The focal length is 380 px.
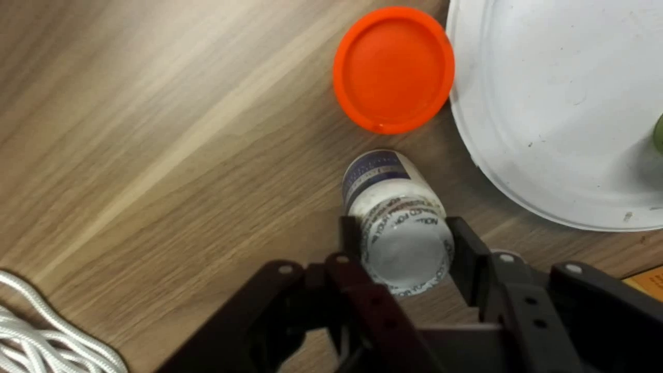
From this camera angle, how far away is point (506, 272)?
0.384ft

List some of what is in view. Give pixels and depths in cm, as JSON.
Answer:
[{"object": "white bottle", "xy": [406, 257], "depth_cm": 15.2}]

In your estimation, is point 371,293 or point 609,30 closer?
point 371,293

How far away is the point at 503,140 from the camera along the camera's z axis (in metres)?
0.209

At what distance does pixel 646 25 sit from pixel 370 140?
0.153 m

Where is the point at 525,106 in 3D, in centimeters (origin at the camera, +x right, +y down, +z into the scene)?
(10.7, -4.6, 21.2)

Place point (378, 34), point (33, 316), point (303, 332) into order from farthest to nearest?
point (33, 316) > point (378, 34) > point (303, 332)

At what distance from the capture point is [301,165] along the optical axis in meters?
0.231

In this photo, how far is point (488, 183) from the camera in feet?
0.755

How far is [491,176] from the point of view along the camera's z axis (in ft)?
0.685

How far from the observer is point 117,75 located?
21.7 cm

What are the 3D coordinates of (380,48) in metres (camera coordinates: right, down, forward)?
(0.019, -0.058, 0.157)

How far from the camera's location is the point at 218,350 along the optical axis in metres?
0.086

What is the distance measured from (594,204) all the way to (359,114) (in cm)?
15.5

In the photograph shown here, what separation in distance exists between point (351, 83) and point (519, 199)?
12.2 cm

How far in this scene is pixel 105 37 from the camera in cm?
21.0

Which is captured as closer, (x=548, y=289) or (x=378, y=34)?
(x=548, y=289)

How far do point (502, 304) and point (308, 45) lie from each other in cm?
16.3
